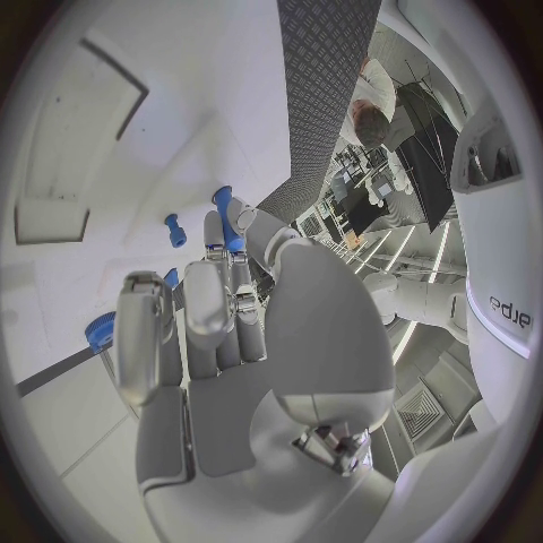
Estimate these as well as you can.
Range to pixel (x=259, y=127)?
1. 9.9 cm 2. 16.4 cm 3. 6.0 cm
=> 1.
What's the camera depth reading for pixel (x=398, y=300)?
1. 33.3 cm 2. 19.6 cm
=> 1.
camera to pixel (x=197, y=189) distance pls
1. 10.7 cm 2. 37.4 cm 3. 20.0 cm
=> 1.
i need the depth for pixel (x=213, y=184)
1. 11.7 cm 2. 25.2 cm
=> 1.
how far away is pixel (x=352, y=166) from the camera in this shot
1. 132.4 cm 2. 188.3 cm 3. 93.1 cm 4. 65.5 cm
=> 2.
